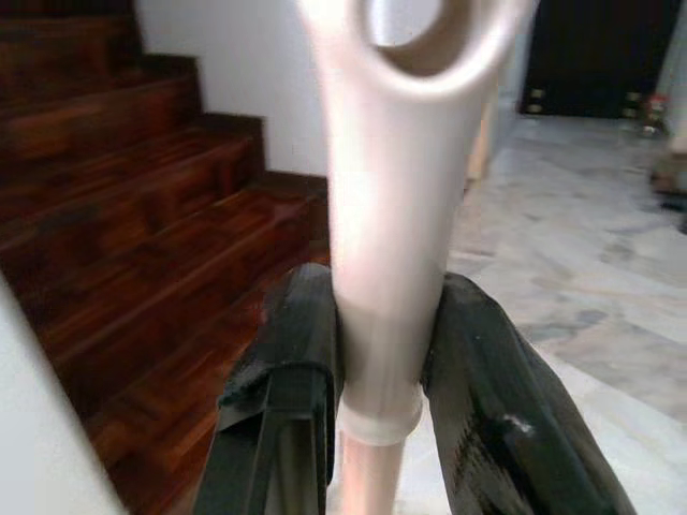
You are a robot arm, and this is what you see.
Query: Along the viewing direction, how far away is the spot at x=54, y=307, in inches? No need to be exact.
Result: 32 inches
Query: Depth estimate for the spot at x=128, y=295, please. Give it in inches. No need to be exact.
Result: 33 inches
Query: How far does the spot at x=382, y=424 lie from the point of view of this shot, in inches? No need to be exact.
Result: 4 inches
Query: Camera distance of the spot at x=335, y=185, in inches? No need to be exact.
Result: 3 inches
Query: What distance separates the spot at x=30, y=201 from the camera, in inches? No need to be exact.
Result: 35 inches
